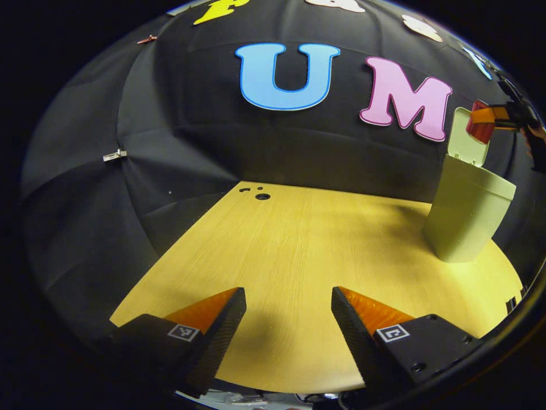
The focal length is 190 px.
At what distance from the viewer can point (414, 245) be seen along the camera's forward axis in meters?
0.385

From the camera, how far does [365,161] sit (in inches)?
22.50

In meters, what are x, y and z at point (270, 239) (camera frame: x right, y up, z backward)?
(-0.007, -0.094, -0.429)

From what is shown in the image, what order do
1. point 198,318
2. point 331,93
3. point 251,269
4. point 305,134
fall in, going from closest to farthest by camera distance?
point 198,318 < point 251,269 < point 331,93 < point 305,134

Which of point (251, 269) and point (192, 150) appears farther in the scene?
point (192, 150)

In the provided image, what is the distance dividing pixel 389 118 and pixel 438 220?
15.61 inches

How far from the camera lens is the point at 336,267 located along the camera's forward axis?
0.342 m

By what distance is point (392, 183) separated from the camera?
0.600 meters

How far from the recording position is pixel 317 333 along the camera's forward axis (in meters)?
0.202

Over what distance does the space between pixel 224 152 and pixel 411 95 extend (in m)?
0.722

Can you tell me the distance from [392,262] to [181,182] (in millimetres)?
783

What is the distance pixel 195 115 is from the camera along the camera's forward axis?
1.846 ft

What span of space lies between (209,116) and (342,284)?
0.699 m

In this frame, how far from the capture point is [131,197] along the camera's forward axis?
0.555 m

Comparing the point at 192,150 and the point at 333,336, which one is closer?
the point at 333,336

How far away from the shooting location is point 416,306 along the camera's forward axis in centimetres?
21.0

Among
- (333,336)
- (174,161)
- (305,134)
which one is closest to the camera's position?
(333,336)

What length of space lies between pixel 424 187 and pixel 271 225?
2.139 ft

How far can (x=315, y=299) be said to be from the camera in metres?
0.267

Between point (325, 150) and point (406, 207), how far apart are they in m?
0.425

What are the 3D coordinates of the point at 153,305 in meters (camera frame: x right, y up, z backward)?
(-0.216, -0.195, -0.221)

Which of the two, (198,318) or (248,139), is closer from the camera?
(198,318)

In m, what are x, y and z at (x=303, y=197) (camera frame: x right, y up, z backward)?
(0.112, 0.030, -0.653)
